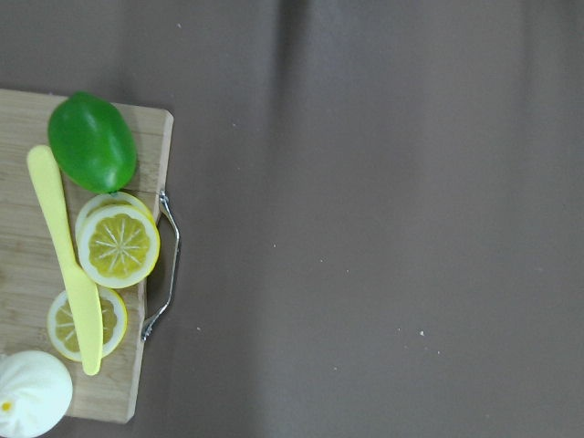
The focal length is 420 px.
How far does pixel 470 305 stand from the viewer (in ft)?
1.11

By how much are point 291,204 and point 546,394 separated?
10.02 inches

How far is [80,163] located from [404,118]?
24.4 cm

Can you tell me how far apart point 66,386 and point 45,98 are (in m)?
0.22

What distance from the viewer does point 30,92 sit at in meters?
0.33

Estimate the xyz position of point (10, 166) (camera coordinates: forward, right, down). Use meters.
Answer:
(0.323, -0.217, -0.039)

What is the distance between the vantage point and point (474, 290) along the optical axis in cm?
33.9

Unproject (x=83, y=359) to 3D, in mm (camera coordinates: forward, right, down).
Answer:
(310, -154, 104)

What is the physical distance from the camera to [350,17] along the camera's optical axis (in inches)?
13.62

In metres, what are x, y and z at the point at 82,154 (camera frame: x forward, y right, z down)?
(0.277, -0.138, -0.041)

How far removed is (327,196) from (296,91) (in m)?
0.09

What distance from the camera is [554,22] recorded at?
1.136ft

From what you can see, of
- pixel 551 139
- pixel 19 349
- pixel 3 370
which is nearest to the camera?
pixel 3 370

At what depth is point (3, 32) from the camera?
1.127 ft

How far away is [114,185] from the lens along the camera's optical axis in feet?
0.96

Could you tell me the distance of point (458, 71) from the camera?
13.58 inches

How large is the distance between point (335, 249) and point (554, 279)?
17.8 cm

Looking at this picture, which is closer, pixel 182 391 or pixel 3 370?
pixel 3 370

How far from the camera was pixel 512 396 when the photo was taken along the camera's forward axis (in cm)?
33.6

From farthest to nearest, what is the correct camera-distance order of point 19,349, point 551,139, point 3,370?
point 551,139
point 19,349
point 3,370

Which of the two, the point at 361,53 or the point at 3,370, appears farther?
the point at 361,53

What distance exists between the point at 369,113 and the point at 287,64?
78 millimetres
